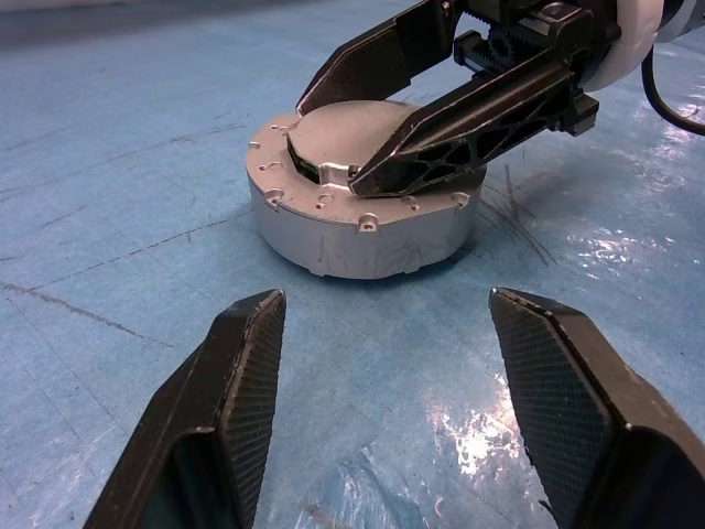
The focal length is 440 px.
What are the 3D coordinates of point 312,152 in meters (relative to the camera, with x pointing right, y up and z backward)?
(-0.015, 0.041, -0.155)

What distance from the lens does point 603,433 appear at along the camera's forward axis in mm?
62

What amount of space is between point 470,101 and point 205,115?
7.98 inches

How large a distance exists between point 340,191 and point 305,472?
9.0cm

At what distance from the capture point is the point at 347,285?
0.538 ft

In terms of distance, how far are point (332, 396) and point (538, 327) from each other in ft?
0.218

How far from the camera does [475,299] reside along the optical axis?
0.530 feet

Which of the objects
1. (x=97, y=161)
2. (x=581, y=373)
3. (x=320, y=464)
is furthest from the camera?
(x=97, y=161)

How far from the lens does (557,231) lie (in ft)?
0.644

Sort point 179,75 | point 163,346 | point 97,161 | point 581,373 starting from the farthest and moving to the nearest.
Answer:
point 179,75 > point 97,161 > point 163,346 > point 581,373

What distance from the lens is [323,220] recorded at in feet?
0.463

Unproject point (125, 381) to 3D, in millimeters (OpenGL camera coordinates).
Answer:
(-69, -35, -130)

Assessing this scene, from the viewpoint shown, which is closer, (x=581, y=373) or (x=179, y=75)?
(x=581, y=373)

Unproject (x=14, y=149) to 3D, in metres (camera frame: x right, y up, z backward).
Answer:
(-0.187, 0.065, -0.235)

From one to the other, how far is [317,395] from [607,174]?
0.685ft

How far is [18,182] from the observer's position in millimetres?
210

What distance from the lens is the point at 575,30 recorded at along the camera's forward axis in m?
0.138

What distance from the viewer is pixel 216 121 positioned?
272 millimetres

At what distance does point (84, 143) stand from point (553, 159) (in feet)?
0.885

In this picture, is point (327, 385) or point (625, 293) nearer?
point (327, 385)

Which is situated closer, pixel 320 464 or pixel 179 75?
pixel 320 464

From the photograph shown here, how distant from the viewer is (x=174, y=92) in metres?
0.310

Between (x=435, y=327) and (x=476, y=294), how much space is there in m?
0.025
